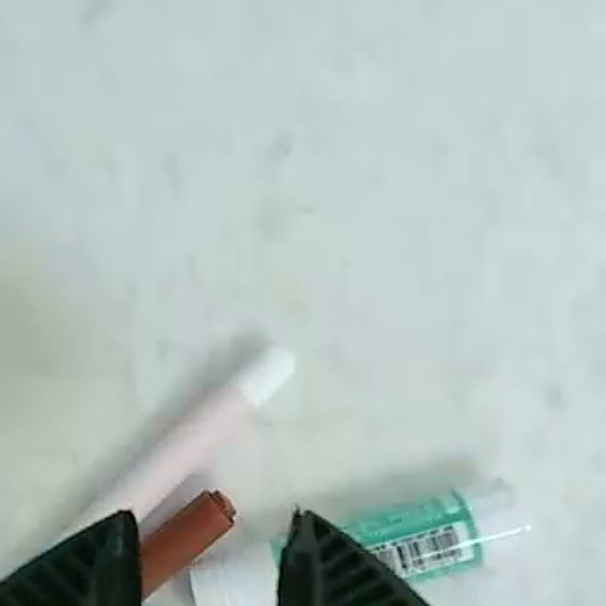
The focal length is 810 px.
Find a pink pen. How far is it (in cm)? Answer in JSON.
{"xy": [194, 426], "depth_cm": 23.3}
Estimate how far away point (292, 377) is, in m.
0.233
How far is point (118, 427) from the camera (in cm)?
23.2
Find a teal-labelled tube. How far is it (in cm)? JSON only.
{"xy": [420, 530], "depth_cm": 21.3}
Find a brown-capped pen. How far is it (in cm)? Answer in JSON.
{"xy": [181, 534], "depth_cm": 21.8}
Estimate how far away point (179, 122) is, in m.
0.232
